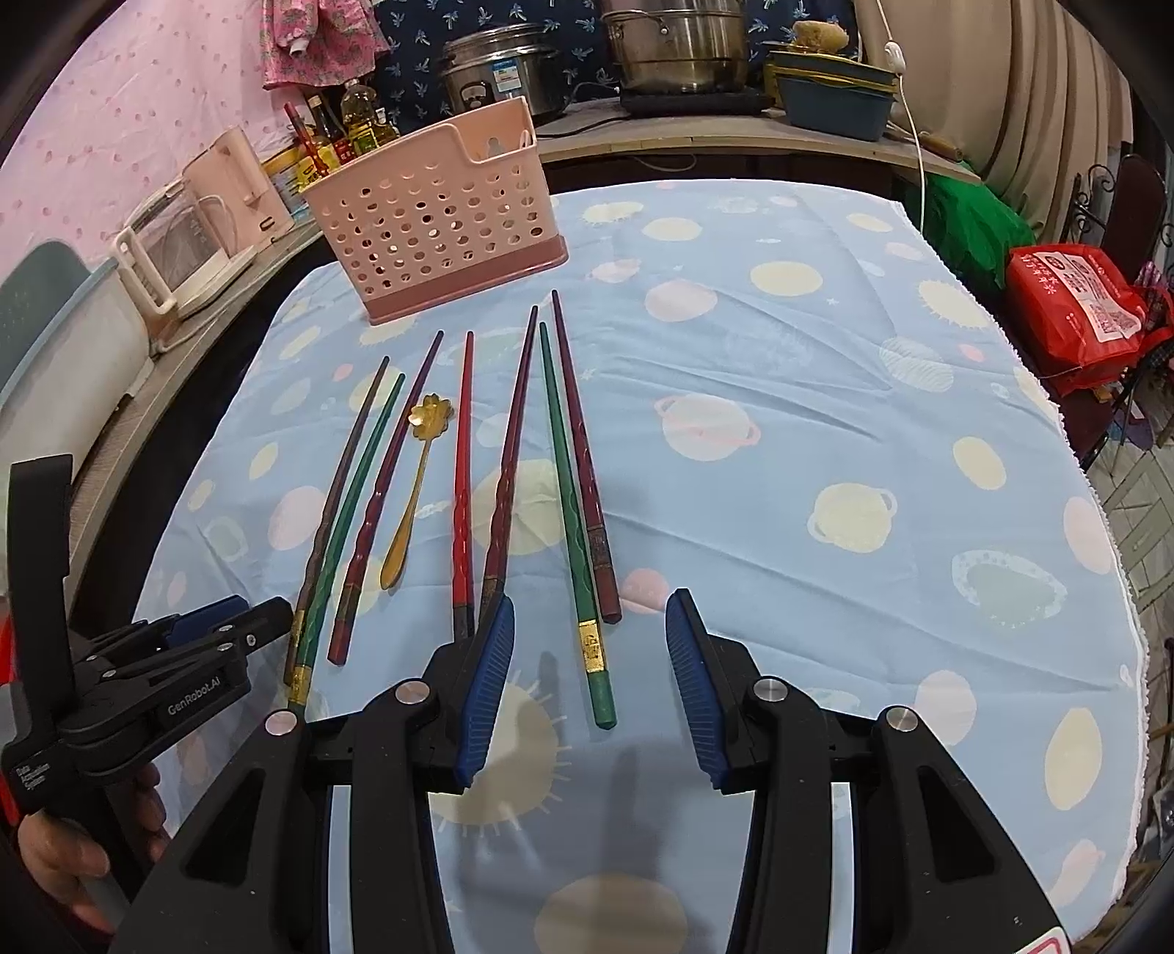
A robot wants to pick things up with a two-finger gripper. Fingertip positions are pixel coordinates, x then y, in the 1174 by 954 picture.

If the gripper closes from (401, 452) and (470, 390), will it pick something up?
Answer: Yes

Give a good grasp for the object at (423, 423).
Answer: [[401, 401], [464, 439]]

